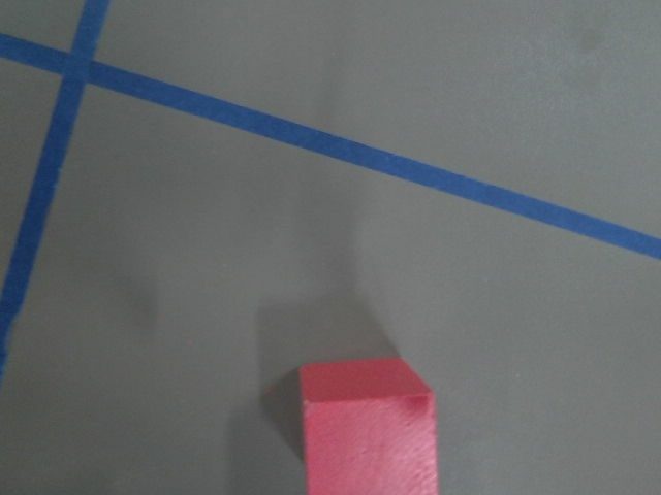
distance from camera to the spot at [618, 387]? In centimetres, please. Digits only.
24.5

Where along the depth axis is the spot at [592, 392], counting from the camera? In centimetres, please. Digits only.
24.3

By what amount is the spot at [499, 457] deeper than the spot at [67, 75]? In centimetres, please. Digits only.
3.3

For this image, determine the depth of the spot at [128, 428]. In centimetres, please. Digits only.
21.8

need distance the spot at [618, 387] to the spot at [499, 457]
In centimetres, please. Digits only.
7.1

